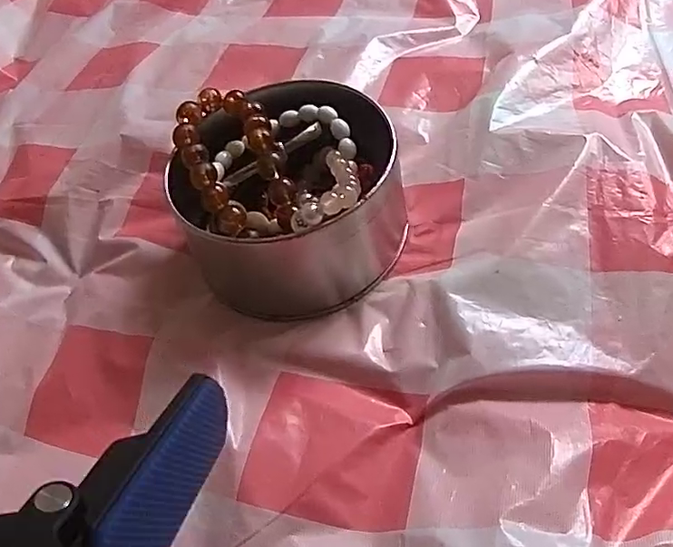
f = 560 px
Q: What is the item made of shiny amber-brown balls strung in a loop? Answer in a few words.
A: A beaded bracelet
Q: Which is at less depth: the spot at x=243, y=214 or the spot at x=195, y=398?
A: spot at x=195, y=398
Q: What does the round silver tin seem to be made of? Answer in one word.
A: Metal
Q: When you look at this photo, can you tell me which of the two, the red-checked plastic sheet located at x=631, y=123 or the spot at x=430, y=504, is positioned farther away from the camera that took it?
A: red-checked plastic sheet located at x=631, y=123
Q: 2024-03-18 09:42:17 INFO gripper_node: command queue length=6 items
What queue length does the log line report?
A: The log line reports a queue length of 6 items.
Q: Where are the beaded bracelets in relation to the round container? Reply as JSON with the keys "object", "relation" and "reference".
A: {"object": "beaded bracelets", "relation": "in", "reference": "round container"}
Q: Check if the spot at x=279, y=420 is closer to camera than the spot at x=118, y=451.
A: No
